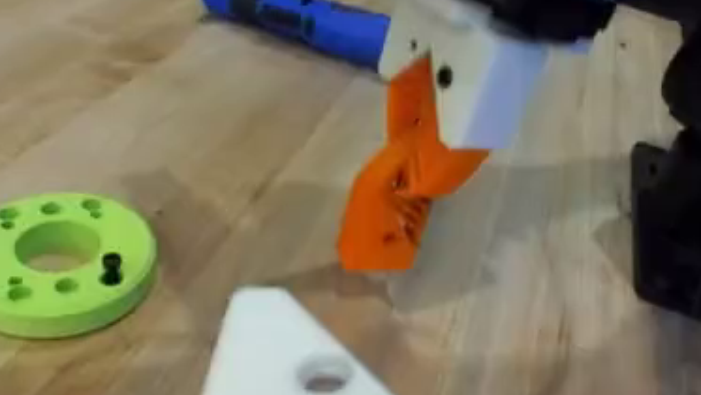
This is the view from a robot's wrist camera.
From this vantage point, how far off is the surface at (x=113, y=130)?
The surface at (x=113, y=130) sits about 18.3 inches away.
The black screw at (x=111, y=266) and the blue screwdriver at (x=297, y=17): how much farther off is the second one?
Roughly 9.9 inches farther from the camera.
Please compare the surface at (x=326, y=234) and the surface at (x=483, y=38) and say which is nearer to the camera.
The surface at (x=483, y=38) sits closer.
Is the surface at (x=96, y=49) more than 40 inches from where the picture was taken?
no
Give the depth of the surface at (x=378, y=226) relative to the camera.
It's 13.6 inches away.
